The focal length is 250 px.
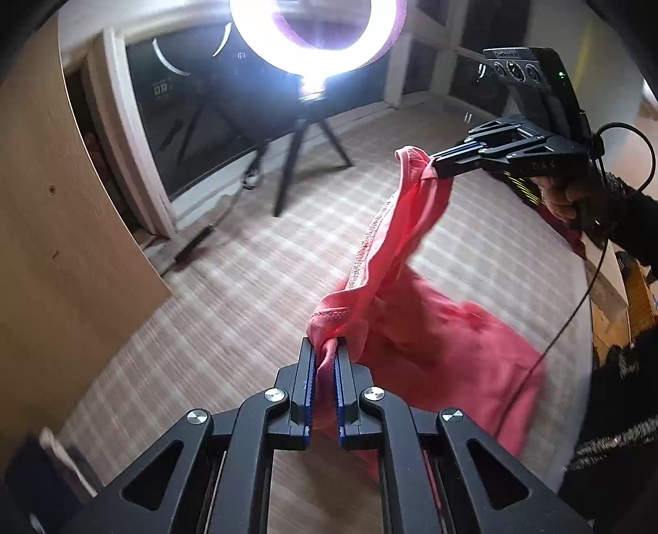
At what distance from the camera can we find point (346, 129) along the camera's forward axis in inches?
23.85

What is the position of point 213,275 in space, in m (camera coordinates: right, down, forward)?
(-0.149, -0.004, 0.313)

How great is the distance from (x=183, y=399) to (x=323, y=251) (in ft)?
0.85

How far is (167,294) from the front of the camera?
28.4 cm

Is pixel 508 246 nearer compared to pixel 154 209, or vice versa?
pixel 154 209

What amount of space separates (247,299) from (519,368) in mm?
355

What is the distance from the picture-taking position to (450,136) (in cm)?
69.2

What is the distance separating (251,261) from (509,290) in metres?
0.42

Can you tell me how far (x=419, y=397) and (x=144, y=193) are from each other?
416mm

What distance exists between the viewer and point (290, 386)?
84 mm

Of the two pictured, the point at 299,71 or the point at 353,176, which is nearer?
the point at 299,71

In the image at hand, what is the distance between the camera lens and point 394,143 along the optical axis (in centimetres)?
58.0

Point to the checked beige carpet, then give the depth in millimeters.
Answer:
(230, 288), 304 millimeters

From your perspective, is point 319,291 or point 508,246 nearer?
point 319,291

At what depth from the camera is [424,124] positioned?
715 millimetres

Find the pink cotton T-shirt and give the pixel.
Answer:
[427, 337]

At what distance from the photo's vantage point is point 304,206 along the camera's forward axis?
1.309 feet

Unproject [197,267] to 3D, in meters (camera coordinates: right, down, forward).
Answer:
(-0.177, -0.015, 0.317)

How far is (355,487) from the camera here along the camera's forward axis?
185 mm
